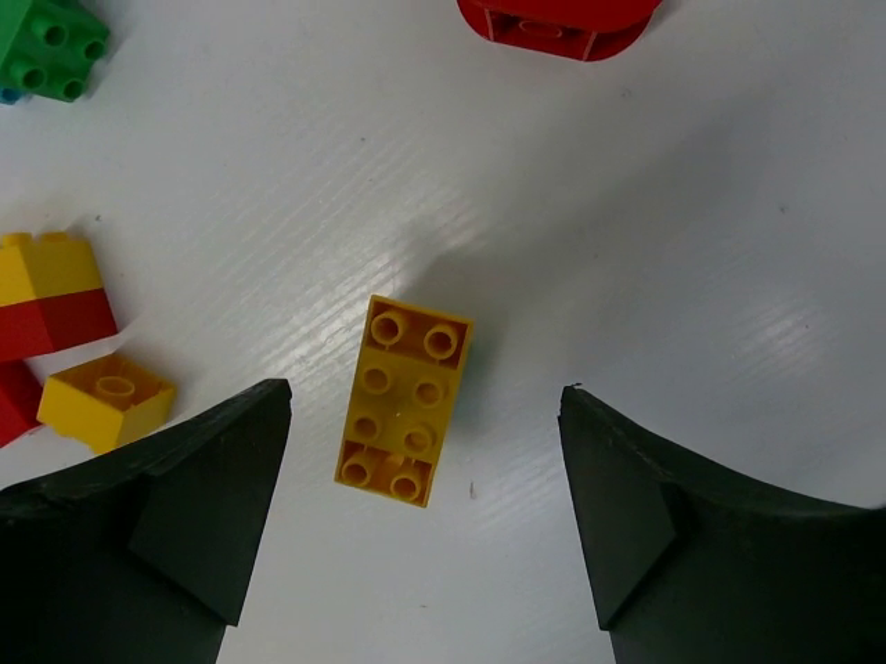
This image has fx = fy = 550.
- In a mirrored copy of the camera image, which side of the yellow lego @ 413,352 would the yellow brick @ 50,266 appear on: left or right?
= right
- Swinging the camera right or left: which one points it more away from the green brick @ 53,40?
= right
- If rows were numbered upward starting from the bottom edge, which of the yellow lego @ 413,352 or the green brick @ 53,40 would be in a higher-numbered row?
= the green brick
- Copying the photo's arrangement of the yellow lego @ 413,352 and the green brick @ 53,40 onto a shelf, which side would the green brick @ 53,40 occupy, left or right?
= left
